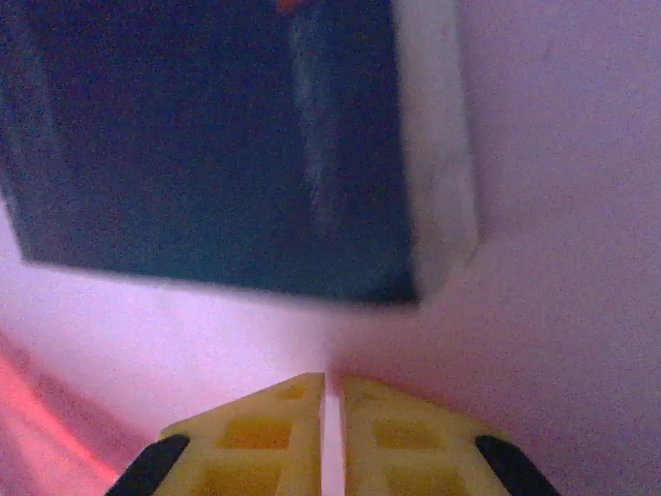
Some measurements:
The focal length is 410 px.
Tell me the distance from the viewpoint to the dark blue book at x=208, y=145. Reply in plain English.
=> The dark blue book at x=208, y=145 sits about 6.4 cm away.
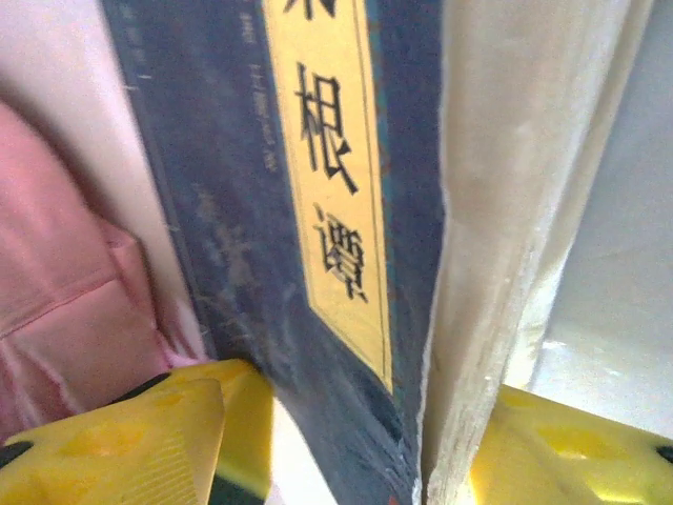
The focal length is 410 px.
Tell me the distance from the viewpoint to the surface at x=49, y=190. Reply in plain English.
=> The surface at x=49, y=190 sits about 17.4 cm away.
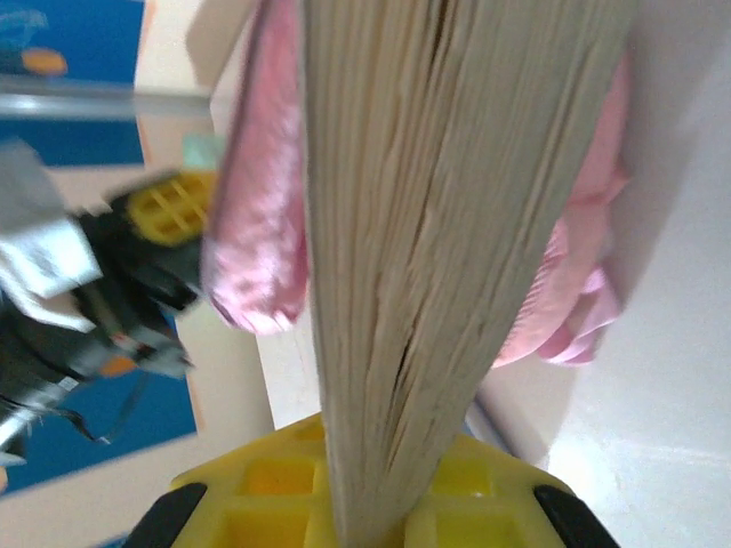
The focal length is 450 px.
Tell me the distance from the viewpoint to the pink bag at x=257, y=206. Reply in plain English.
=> The pink bag at x=257, y=206 sits about 21.4 cm away.
